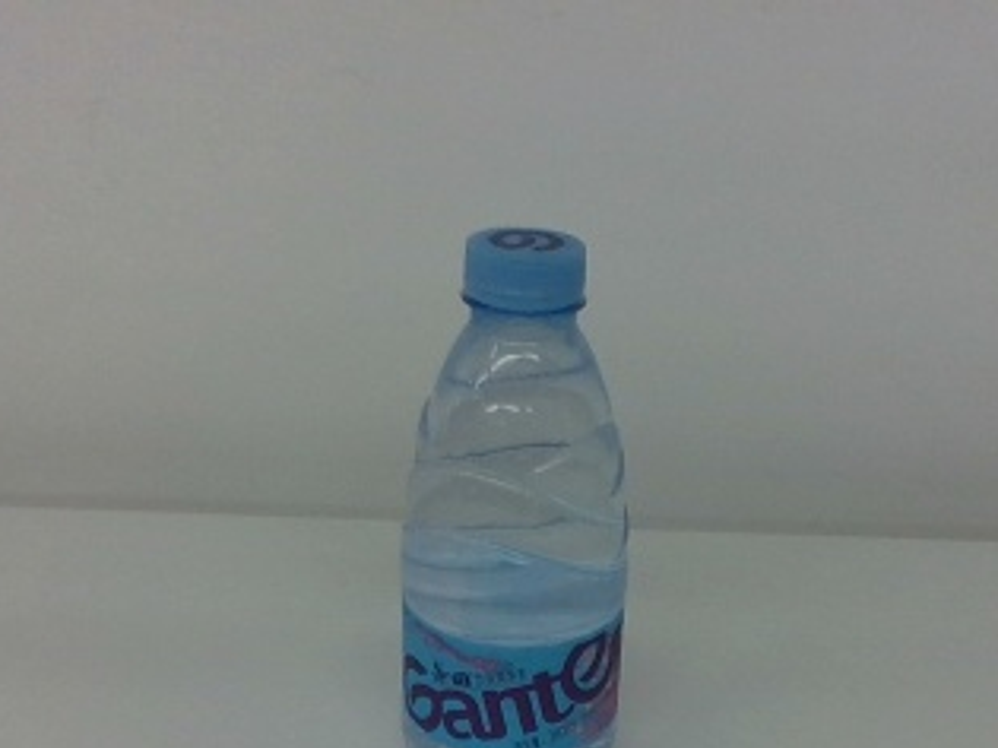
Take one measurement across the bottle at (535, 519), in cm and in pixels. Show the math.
Actual span: about 6.2 cm
Edge pixels: (407, 519), (625, 519)
Span in pixels = 625 - 407 = 218 px
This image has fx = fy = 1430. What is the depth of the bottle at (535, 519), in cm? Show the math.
Distance from the camera = focal length * actual span / span in pixels = 1430 * 6.2 / 218 = 40.7 cm
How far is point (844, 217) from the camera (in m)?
0.607
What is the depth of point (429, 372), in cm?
64.0
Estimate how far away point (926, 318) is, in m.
0.631
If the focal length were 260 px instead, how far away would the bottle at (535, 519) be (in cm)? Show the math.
Distance from the camera = focal length * actual span / span in pixels = 260 * 6.2 / 218 = 7.4 cm
